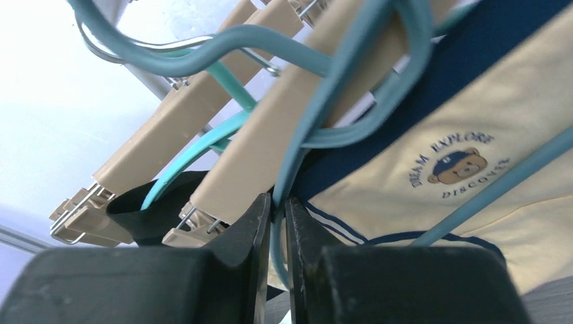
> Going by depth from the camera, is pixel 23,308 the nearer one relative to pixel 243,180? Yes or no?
yes
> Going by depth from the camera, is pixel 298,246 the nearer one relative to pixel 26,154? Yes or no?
yes
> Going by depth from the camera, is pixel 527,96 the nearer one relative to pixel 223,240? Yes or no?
no
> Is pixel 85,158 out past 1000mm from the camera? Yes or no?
no
